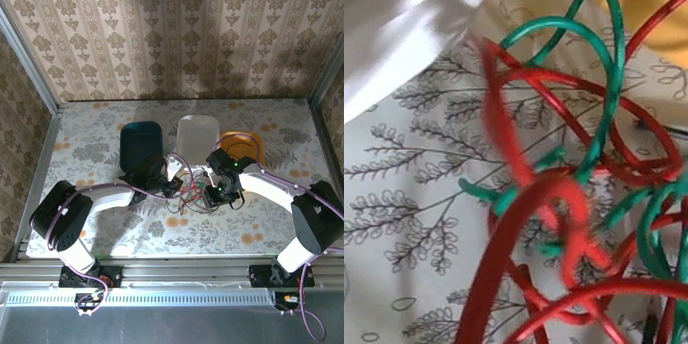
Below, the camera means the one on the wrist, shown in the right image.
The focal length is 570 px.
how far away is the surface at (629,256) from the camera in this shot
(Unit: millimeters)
178 mm

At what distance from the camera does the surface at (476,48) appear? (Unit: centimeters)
20.1 cm

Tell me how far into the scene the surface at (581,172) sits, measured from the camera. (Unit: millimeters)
186 mm

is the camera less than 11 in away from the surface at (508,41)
Yes

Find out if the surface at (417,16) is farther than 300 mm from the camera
No

